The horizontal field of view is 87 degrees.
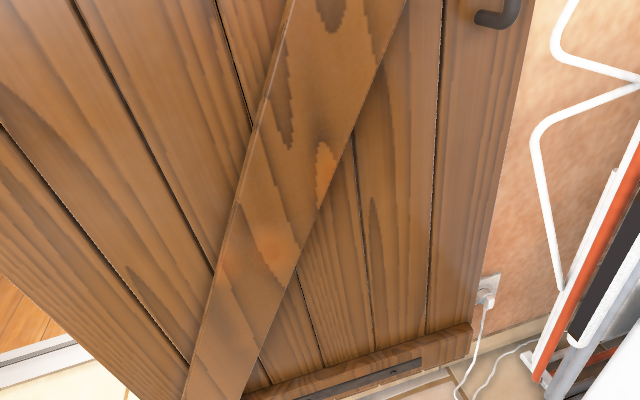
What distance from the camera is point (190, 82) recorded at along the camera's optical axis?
30.5 cm

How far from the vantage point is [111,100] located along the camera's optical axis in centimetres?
29.8

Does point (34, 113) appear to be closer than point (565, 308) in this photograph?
Yes

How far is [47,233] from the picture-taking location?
0.35 meters

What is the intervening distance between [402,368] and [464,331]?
138 mm

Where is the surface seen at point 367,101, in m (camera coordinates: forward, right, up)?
(0.356, 0.050, 0.103)

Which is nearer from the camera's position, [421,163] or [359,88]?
[359,88]

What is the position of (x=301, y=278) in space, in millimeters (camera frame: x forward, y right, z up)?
(485, -26, -112)

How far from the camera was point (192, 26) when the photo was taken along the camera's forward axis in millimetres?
281

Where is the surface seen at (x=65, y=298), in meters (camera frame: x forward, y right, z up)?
(0.406, -0.304, -0.118)

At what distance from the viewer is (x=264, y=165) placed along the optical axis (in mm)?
345

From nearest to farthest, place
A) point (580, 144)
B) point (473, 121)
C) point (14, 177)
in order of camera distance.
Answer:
point (14, 177) < point (473, 121) < point (580, 144)

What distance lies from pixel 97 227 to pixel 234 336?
0.24 m

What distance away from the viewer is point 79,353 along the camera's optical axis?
0.95 m

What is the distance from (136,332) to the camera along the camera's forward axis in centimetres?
46.7

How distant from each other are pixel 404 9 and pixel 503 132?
20.7 cm

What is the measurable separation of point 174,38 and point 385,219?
317mm

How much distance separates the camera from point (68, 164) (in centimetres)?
31.9

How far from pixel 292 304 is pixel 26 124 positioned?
377mm

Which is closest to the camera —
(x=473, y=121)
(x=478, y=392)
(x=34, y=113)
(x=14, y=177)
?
(x=34, y=113)

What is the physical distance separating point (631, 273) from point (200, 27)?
0.62 meters

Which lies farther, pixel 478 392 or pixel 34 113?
pixel 478 392

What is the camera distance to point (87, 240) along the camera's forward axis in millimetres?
371
